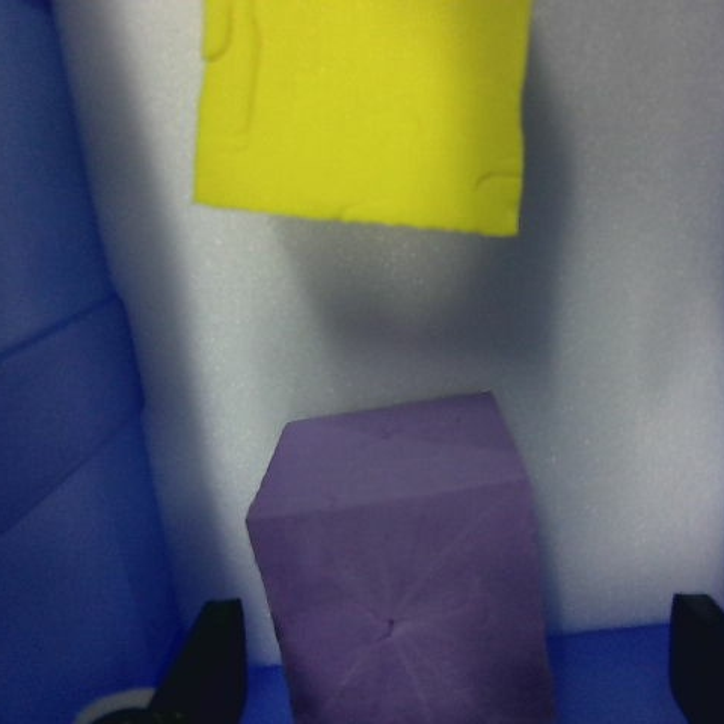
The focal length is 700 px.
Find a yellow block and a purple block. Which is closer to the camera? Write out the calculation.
Yellow block: pixel (349, 109), depth ≈ 12.0 cm
Purple block: pixel (391, 519), depth ≈ 14.3 cm
Depths: 12.0 < 14.3
Answer: yellow block
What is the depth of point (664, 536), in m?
0.209
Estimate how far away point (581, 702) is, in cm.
20.0
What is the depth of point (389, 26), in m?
0.116
